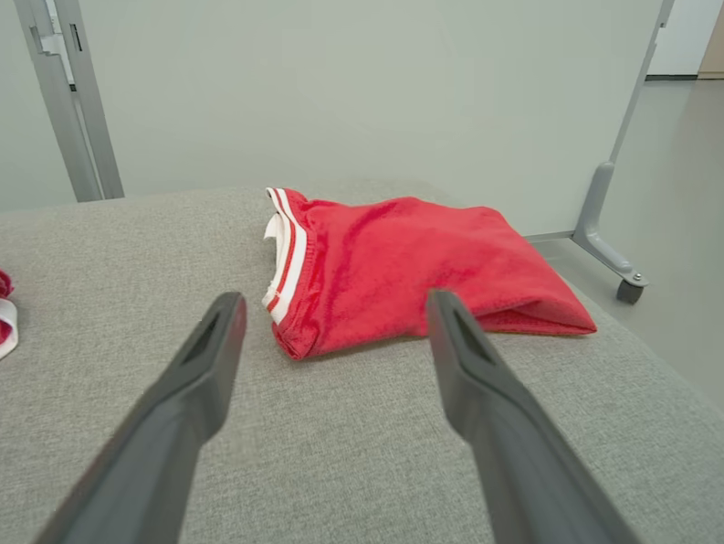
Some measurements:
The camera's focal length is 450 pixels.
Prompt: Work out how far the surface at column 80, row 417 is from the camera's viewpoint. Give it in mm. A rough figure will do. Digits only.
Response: 212

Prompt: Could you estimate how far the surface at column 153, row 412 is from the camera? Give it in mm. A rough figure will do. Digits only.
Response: 72

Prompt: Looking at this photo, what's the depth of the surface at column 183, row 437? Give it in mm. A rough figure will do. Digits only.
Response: 73

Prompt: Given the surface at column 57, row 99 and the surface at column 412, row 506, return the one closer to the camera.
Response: surface at column 412, row 506

